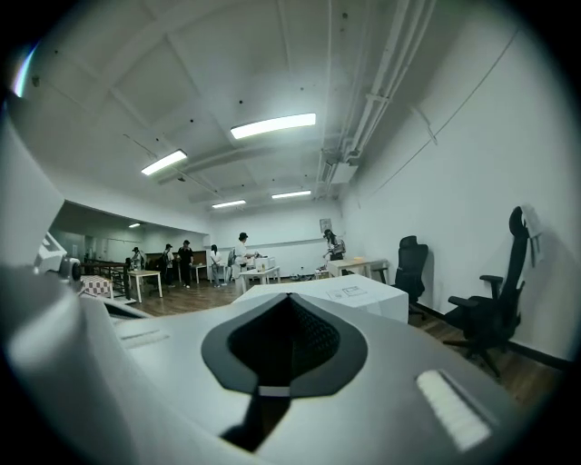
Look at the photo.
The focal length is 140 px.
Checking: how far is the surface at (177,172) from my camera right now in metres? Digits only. 3.00
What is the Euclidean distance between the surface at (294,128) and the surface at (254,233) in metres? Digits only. 4.16
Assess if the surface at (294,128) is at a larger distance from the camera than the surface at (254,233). No.
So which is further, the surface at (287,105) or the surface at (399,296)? surface at (287,105)
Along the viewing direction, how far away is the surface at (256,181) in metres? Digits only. 4.35
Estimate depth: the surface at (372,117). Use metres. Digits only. 1.47
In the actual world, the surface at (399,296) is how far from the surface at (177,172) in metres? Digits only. 4.67
